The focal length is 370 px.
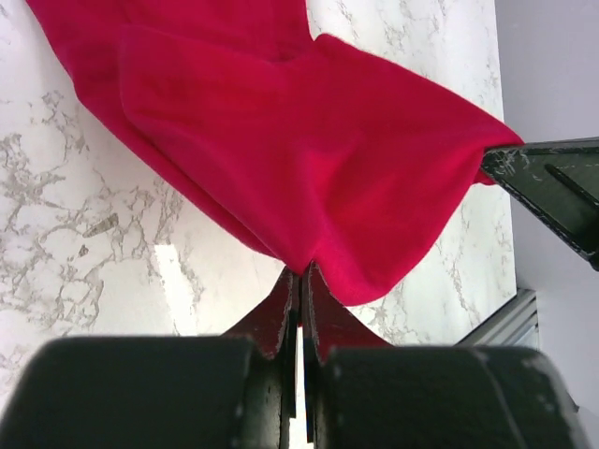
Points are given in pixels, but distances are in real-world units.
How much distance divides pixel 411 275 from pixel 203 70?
35.9cm

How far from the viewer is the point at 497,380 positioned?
0.103ft

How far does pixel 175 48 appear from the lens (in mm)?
234

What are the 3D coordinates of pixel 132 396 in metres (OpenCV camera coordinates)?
(-0.015, 0.014, 0.031)

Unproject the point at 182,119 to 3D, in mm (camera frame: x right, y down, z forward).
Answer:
(-78, -68, 232)

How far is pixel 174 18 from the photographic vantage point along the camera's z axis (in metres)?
0.248

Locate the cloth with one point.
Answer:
[309, 159]

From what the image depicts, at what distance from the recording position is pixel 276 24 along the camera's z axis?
29.8 cm

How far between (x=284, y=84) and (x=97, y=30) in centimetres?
12.5

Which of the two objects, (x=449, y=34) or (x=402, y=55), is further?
(x=449, y=34)

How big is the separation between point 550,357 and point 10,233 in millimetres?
900

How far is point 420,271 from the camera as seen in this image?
495 millimetres

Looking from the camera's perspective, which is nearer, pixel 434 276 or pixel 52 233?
pixel 52 233

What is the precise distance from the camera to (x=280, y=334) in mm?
78

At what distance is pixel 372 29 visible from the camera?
41.8cm

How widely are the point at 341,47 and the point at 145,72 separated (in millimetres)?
152

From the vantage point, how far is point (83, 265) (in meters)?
0.257

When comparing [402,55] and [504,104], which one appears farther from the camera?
[504,104]
